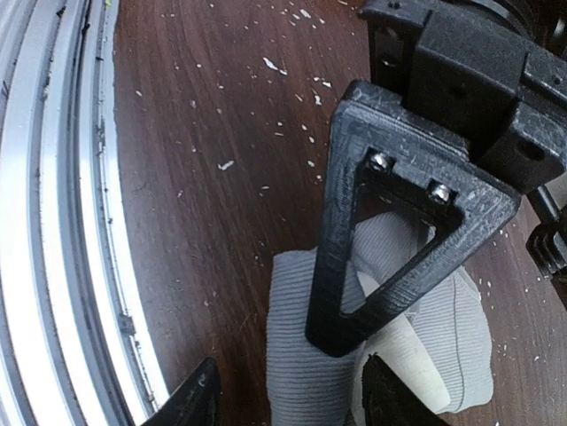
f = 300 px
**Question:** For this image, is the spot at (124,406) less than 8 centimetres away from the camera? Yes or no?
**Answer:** no

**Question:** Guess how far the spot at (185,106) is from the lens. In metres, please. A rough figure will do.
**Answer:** ~0.15 metres

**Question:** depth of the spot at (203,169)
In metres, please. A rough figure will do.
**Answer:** ~0.14 metres

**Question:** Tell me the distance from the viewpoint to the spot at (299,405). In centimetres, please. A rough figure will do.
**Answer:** ~9 centimetres

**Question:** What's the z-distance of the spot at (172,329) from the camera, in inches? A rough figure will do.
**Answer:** ~5 inches

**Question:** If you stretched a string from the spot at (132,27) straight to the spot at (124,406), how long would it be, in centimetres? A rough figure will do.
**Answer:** ~22 centimetres

